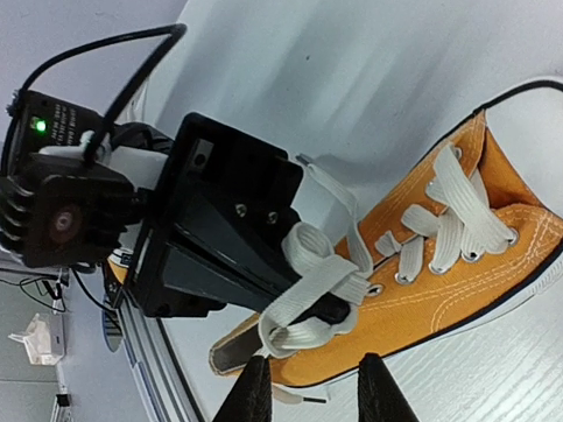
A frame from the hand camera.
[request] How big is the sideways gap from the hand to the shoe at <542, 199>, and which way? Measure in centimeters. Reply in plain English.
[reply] Measured left/right from the fingertips, the shoe at <542, 199> sits 9.0cm right.
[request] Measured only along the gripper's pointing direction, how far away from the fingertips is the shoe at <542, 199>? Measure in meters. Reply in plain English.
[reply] The approach-axis offset between the TCP and the shoe at <542, 199> is 0.063m.
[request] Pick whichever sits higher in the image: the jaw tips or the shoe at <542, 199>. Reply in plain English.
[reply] In the image, the shoe at <542, 199> appears higher than the jaw tips.
